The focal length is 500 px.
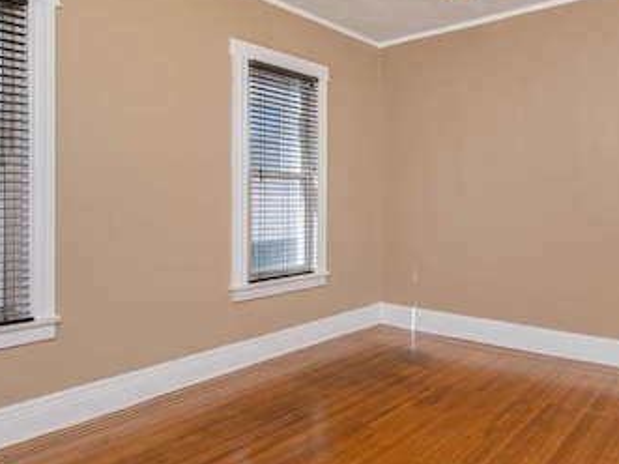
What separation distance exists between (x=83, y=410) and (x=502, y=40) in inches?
157

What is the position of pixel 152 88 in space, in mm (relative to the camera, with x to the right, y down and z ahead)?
(-961, -895, 3138)

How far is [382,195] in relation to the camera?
4.94 metres

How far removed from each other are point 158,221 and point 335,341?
1.94 m

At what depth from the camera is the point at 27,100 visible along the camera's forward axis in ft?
8.74

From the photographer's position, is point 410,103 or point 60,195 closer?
point 60,195

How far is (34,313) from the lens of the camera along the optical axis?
8.99ft

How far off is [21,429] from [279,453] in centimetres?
132

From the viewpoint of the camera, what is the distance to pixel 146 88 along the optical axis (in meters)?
3.11

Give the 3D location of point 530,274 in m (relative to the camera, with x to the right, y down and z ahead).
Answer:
(1.79, 0.33, 3.92)

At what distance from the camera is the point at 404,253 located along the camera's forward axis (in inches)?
188

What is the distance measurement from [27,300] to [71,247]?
0.33 meters

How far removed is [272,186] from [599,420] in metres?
2.70

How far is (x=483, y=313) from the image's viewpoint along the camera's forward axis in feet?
13.8

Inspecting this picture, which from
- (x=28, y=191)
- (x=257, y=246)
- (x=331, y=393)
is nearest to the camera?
(x=28, y=191)

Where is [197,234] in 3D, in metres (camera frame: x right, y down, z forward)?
(-0.74, 0.01, 3.43)

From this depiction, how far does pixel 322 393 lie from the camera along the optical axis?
3.24 m

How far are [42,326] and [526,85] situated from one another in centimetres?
373

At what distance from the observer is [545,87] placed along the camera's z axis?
12.3ft

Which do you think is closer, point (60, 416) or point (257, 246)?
point (60, 416)

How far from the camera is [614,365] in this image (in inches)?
138

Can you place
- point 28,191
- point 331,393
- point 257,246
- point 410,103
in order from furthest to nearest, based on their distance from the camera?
point 410,103, point 257,246, point 331,393, point 28,191

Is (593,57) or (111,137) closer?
(111,137)
